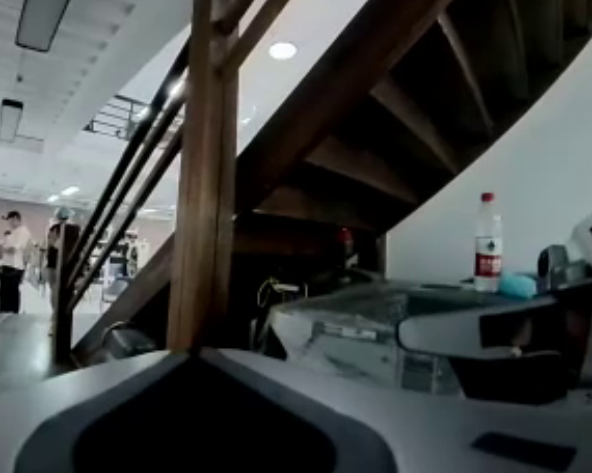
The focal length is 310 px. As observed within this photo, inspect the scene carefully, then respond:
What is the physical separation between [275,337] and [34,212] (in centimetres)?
664.6

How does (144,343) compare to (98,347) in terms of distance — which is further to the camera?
(98,347)

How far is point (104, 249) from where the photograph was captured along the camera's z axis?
163.9 cm

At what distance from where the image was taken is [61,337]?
7.139 feet

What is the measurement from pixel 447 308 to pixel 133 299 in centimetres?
146.6

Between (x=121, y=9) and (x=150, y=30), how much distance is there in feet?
0.833

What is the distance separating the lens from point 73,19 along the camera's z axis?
1.352 meters

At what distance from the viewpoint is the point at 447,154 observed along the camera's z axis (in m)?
1.589

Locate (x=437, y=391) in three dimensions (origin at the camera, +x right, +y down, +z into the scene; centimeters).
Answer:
(26.2, 27.2, 55.9)

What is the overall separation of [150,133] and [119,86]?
95.6 centimetres

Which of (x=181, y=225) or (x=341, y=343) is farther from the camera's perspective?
(x=181, y=225)

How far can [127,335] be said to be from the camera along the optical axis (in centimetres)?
135.6

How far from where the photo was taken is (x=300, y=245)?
5.582 feet

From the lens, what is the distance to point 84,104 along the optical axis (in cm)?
228.5

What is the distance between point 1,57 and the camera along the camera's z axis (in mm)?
1447

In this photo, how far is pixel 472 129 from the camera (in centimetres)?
152.4

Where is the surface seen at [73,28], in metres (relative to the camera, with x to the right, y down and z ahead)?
(-1.362, -1.390, 1.423)

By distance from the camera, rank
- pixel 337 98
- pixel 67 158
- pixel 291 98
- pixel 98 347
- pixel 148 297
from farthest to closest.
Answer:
1. pixel 67 158
2. pixel 98 347
3. pixel 148 297
4. pixel 291 98
5. pixel 337 98

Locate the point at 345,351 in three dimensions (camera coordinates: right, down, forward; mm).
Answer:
(108, 235, 663)

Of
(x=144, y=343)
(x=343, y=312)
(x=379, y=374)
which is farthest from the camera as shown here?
(x=144, y=343)

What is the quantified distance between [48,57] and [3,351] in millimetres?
2662

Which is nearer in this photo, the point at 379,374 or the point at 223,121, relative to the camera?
the point at 379,374

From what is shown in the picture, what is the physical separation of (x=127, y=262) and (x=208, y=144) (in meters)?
5.450
